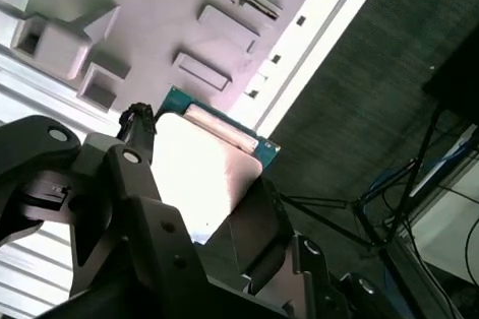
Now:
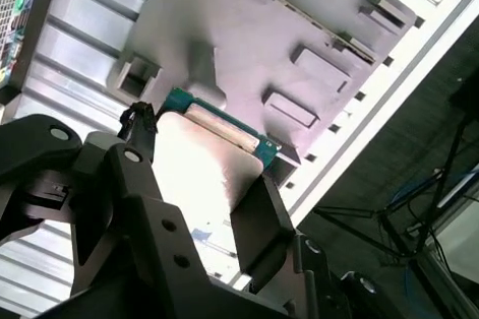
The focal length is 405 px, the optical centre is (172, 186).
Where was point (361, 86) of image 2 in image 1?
[273, 47]
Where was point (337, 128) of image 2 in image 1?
[255, 93]
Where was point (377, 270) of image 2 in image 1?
[358, 264]
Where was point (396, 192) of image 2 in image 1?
[372, 183]
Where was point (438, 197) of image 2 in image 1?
[411, 186]
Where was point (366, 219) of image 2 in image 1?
[340, 210]
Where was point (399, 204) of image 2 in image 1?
[372, 194]
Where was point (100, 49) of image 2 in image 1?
[0, 8]
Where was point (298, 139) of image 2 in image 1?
[214, 105]
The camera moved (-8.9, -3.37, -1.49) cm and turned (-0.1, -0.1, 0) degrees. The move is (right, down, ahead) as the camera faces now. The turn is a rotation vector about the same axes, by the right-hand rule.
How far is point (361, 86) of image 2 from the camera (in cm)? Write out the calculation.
Match in image 1: (273, 47)
Lens distortion: small
With the camera's turn undone = (273, 47) rotated by (0.1, 0.1, 0) degrees = (274, 46)
Shift in x = 274 - 361 = -87 px
Pixels from centre = 274 - 172 = 102 px
Depth = (focal length · move right - pixels from centre · move ahead) / shift = (405 · (-8.9) - 102 · (-1.49)) / (-87) = (-3604.5 - (-151.98)) / (-87) = -3452.52 / (-87) = 39.7 cm
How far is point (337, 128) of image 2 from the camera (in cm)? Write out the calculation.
Match in image 1: (255, 93)
Lens distortion: small
With the camera's turn undone = (255, 93) rotated by (0.1, 0.1, 0) degrees = (256, 92)
Shift in x = 256 - 337 = -81 px
Pixels from centre = 256 - 172 = 84 px
Depth = (focal length · move right - pixels from centre · move ahead) / shift = (405 · (-8.9) - 84 · (-1.49)) / (-81) = (-3604.5 - (-125.16)) / (-81) = -3479.34 / (-81) = 43.0 cm
